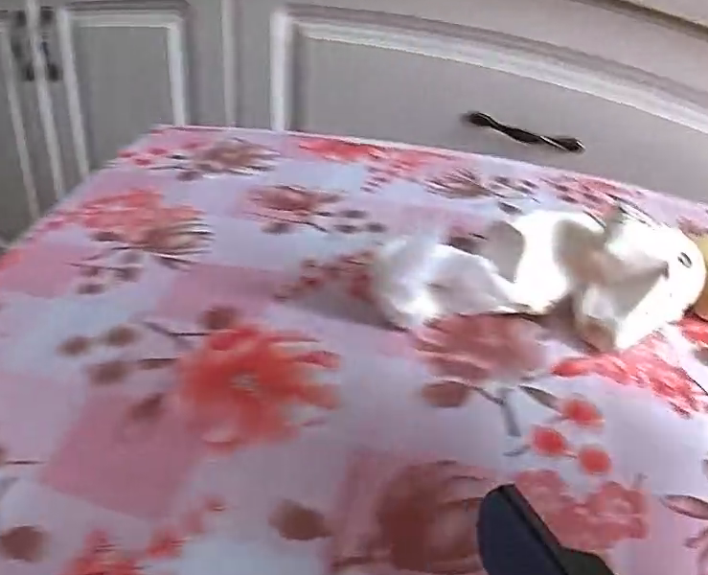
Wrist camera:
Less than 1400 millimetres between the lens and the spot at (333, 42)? Yes
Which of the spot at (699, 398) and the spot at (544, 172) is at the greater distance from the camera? spot at (544, 172)
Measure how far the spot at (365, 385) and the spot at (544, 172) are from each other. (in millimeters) 327
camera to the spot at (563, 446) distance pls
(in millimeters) 234
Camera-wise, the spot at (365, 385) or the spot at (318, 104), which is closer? spot at (365, 385)
